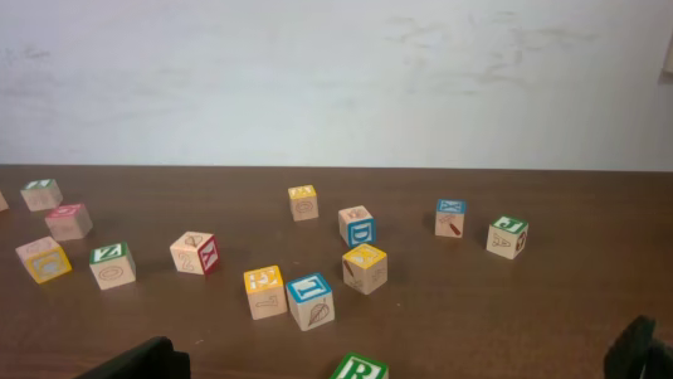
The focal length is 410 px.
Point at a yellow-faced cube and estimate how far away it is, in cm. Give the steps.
Position in the image: (42, 256)
Endpoints: (35, 242), (52, 277)
Apparent span = √((52 − 35)² + (277 − 242)²) = 39 px
True span ≈ 3.8 cm
Depth = focal length × true span / apparent span = 410 × 3.8 / 39 = 39.9 cm
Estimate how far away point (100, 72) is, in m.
0.59
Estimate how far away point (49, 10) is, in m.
0.56
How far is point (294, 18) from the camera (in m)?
0.54
